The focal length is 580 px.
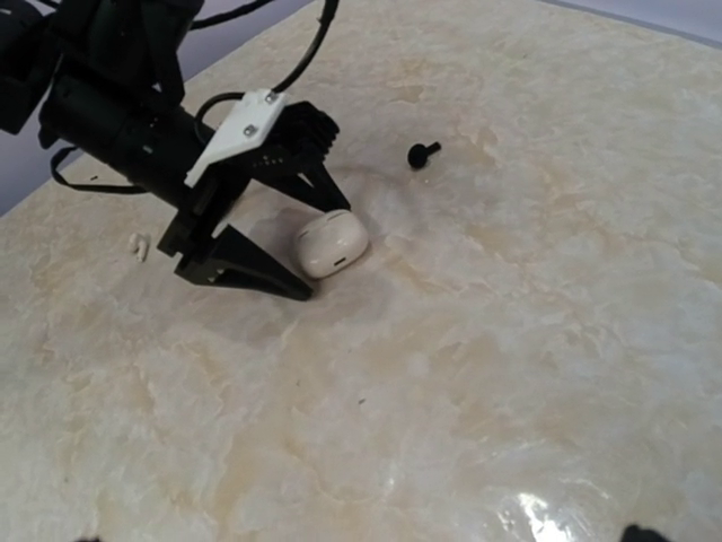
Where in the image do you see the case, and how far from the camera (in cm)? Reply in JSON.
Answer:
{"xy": [332, 242], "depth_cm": 38.2}

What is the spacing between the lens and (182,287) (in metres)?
0.441

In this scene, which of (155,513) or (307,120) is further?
(155,513)

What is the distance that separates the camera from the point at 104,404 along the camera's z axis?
0.387m

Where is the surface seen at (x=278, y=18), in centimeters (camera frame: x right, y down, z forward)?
(-11.4, -37.1, 80.2)

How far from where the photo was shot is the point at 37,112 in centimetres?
67.8

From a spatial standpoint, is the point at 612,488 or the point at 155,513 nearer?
the point at 612,488

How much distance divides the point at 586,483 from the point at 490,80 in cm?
35.6

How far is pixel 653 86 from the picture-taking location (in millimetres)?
409

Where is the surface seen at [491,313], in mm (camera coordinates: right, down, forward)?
(79, 24, 329)

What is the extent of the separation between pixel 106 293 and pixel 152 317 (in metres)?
0.075

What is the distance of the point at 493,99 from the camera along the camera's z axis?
0.464 meters

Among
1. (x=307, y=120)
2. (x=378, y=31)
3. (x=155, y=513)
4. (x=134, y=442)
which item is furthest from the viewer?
(x=378, y=31)

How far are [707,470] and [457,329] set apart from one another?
0.503 ft

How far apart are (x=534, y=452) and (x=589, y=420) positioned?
0.104 feet

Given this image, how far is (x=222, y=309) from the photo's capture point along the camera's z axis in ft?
1.342

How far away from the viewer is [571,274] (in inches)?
12.85

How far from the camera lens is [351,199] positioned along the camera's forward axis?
1.444 feet
